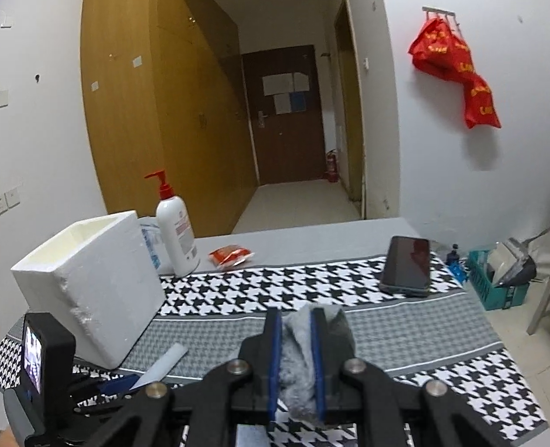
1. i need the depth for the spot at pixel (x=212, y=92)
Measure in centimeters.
222.6 cm
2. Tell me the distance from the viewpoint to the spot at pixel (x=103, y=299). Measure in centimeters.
28.0 cm
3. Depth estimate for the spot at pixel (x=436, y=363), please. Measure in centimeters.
22.2 cm
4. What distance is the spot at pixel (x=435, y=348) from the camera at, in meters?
0.241 m
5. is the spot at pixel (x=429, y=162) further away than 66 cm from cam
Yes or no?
yes
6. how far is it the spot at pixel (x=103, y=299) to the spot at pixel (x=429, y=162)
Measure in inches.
55.9 in
